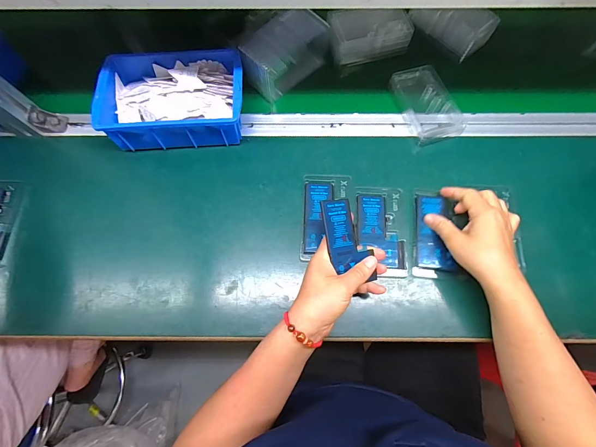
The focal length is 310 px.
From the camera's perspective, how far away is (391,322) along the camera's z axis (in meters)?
0.391

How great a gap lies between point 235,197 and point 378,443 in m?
0.332

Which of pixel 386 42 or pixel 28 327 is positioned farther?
pixel 386 42

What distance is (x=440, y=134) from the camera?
0.472 meters

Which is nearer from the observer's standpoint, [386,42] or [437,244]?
[437,244]

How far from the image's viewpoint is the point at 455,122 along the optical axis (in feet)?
1.560

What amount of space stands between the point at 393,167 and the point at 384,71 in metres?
0.322

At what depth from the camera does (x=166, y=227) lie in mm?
433

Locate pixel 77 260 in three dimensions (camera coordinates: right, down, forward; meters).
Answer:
(-0.305, 0.052, 0.424)

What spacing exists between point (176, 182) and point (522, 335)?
474 millimetres

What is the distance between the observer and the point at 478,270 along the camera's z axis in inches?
13.97

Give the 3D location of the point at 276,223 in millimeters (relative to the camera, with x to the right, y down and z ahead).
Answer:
(-30, 0, 432)

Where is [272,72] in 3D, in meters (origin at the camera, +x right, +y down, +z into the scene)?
(-0.037, -0.221, 0.446)

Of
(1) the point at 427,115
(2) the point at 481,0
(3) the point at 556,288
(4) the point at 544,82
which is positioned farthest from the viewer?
(4) the point at 544,82

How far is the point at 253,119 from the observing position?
0.489 meters

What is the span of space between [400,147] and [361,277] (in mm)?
235

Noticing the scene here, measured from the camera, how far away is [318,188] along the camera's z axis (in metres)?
0.439

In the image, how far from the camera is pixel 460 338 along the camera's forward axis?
38.9 cm

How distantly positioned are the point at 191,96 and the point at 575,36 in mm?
862

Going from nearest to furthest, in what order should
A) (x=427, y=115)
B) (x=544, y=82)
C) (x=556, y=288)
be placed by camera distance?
1. (x=556, y=288)
2. (x=427, y=115)
3. (x=544, y=82)

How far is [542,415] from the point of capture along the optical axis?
0.316 m

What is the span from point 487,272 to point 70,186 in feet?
1.890

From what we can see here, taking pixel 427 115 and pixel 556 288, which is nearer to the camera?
pixel 556 288
